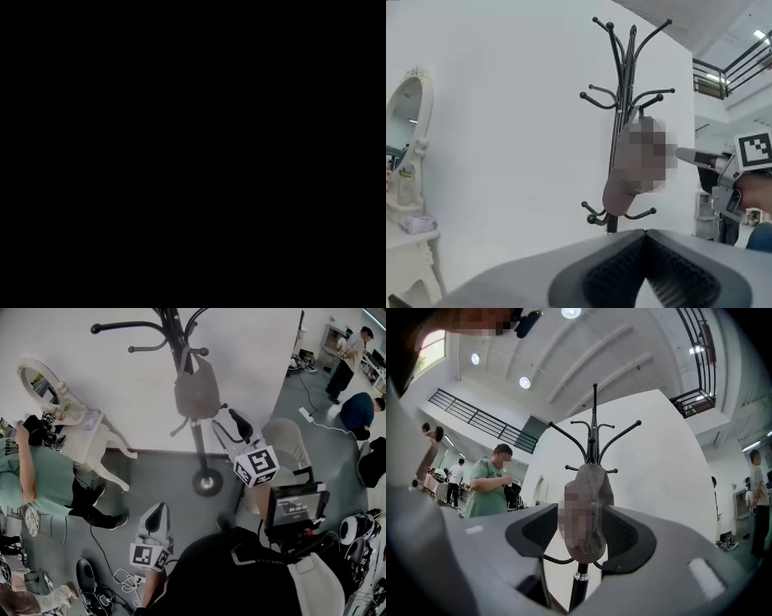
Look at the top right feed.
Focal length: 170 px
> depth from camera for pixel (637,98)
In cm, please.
52.8 centimeters
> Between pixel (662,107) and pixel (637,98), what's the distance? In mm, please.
348 millimeters
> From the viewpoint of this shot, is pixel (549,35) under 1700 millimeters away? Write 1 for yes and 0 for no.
1
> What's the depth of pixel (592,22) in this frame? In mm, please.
901 millimeters
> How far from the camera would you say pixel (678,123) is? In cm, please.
76.0 centimeters
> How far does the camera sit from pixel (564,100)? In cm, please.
82.1 centimeters
